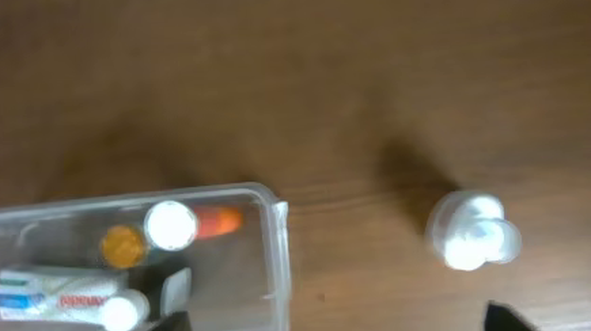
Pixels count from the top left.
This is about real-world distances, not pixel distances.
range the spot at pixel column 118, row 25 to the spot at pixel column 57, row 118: 4.8 inches.
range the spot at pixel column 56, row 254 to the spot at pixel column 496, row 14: 20.5 inches.
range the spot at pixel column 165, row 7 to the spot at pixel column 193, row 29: 1.6 inches.
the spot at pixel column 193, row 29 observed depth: 18.6 inches.
